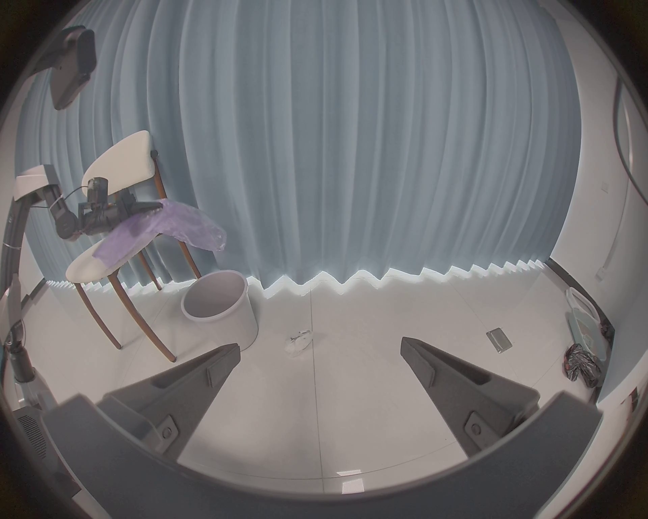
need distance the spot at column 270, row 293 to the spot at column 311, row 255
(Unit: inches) Around 10.9 in, point to point.
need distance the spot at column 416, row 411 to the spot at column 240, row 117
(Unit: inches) Around 41.4 in, point to point.
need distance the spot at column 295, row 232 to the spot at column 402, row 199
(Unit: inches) Around 17.1 in, point to point.
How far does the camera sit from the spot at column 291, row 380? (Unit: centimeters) About 49.7 cm from the camera.
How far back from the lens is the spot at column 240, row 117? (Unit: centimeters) The camera is 42.6 cm from the spot at column 240, row 117.
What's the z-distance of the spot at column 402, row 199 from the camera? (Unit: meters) The spot at column 402, row 199 sits about 0.619 m away.
